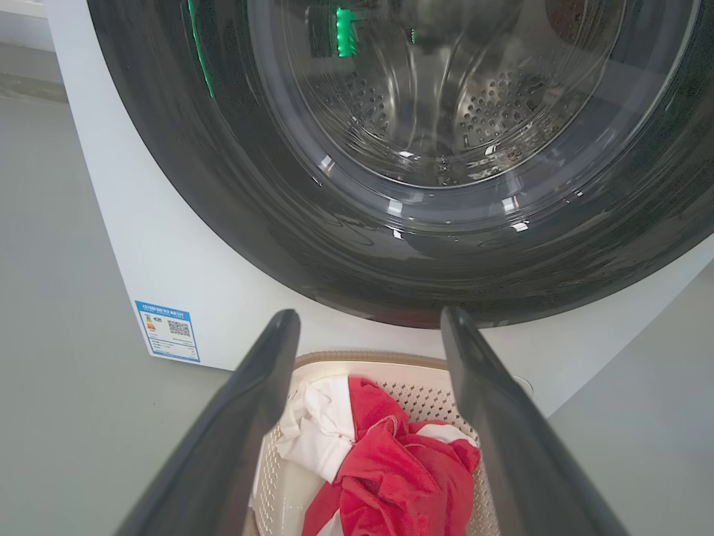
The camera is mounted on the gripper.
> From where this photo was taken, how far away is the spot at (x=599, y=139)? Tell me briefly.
Looks like 27.6 centimetres.
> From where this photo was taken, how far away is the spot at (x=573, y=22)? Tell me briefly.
Looks like 23.6 centimetres.
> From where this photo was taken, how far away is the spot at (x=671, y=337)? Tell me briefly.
Looks like 76.7 centimetres.
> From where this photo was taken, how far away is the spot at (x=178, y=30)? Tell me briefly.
Looks like 23.0 centimetres.
